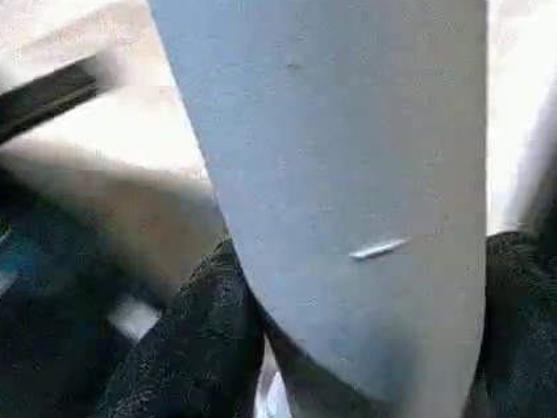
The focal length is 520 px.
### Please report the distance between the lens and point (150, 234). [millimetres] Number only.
291

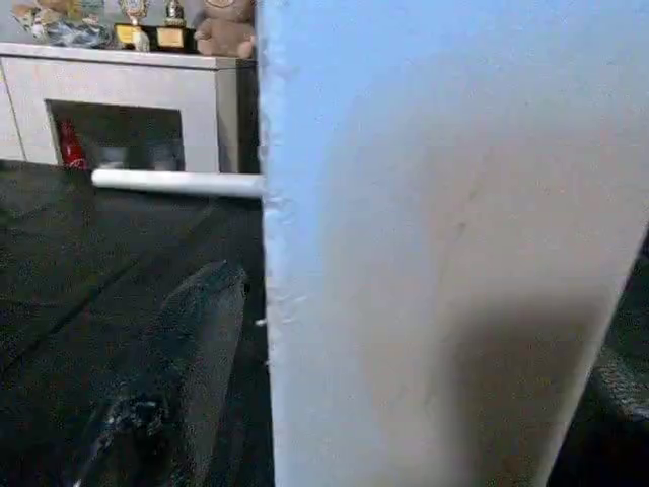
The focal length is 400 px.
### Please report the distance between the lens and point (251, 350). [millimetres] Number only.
313

